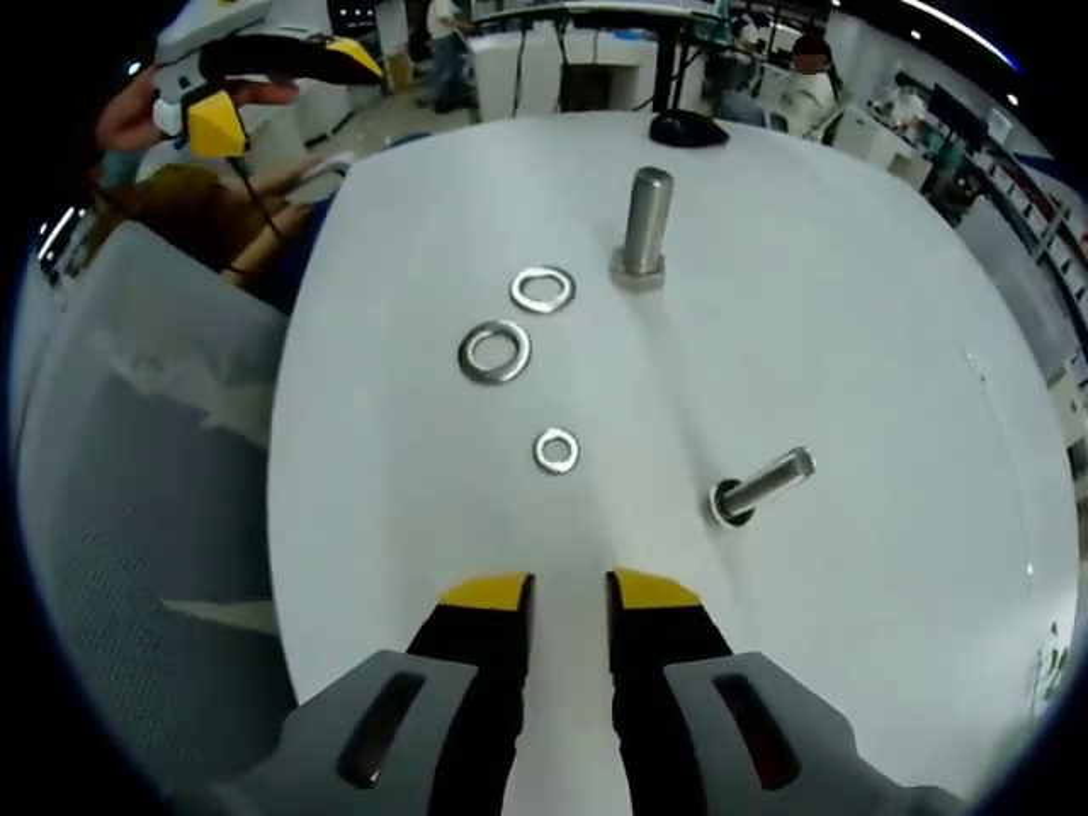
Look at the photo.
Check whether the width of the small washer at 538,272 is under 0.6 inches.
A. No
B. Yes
A
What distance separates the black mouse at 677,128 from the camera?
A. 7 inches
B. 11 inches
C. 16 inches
B
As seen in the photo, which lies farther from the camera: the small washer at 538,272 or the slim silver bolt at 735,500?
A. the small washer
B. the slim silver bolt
A
